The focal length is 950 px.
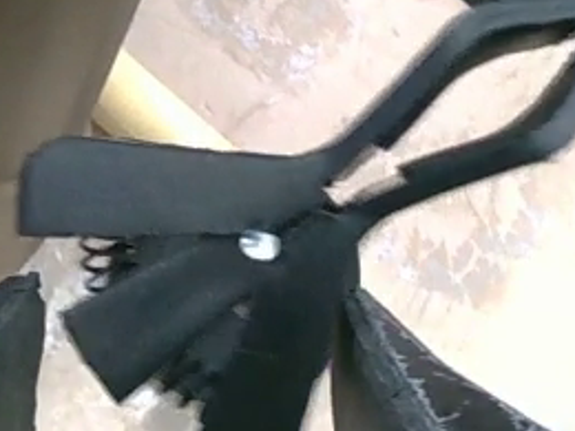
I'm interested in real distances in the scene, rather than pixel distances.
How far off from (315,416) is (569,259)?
0.17 metres

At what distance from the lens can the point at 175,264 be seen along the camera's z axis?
0.13m

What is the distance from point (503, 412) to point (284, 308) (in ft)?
0.13

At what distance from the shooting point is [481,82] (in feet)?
1.75

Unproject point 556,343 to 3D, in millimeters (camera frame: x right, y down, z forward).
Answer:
(132, 62, 481)

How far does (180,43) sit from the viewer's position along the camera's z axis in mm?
493

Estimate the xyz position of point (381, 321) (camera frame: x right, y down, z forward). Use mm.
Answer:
(12, 13, 125)

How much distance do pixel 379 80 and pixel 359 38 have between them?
0.03 meters

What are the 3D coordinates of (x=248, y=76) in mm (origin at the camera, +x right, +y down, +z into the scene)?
(-21, -74, 496)

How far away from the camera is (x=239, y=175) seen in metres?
0.13

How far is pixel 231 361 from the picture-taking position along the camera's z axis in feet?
0.43

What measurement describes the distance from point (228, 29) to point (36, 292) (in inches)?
15.17

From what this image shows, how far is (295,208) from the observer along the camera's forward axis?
0.417 feet

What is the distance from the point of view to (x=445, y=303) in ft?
1.55

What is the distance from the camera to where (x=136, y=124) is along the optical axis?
17.00 inches

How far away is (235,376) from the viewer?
131 mm
